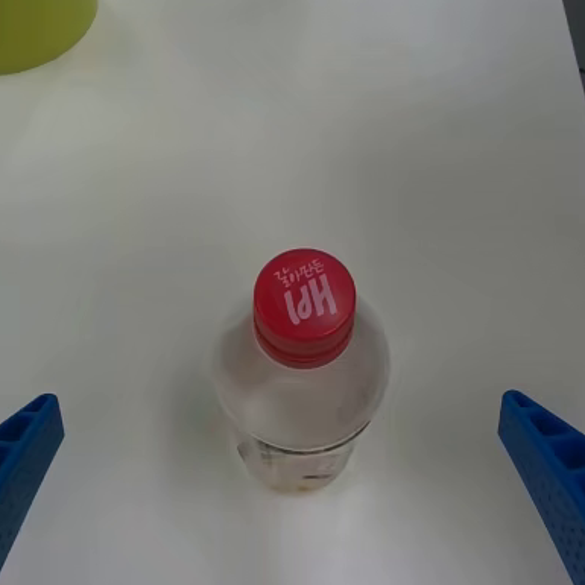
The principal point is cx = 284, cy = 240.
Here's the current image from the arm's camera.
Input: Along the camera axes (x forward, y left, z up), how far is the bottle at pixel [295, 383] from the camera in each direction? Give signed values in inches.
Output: 7.6, -0.1, -1.8
